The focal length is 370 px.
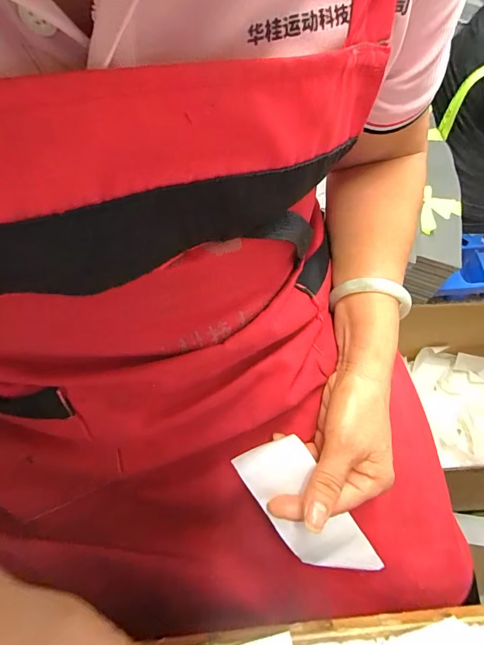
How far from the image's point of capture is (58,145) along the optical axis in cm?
13.6

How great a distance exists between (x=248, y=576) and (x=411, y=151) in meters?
0.424

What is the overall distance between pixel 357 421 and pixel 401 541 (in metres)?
0.146

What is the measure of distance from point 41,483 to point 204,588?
0.623 feet

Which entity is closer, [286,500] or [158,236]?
[158,236]

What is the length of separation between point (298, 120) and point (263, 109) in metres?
0.022

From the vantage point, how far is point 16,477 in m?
0.293

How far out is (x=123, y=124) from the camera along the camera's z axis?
0.143m

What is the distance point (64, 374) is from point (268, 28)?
0.715 feet

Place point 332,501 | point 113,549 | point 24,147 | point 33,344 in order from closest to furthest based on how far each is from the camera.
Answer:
point 24,147, point 33,344, point 332,501, point 113,549

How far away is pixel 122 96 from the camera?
0.451 feet

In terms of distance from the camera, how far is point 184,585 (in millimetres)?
366

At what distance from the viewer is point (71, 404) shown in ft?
0.808

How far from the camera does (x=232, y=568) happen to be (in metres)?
0.368

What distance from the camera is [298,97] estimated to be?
0.543 ft

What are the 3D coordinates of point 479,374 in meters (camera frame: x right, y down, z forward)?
(0.633, 0.137, 0.966)

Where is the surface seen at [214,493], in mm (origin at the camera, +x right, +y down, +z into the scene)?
(-24, 156, 346)

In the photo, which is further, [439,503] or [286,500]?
[439,503]

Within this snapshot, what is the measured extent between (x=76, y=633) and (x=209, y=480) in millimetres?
162

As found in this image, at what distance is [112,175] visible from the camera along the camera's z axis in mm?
152

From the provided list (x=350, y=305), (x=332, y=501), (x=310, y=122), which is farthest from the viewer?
(x=350, y=305)

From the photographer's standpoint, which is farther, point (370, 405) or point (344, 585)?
point (344, 585)

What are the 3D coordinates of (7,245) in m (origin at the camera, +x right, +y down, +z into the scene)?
(-0.099, -0.033, 0.158)
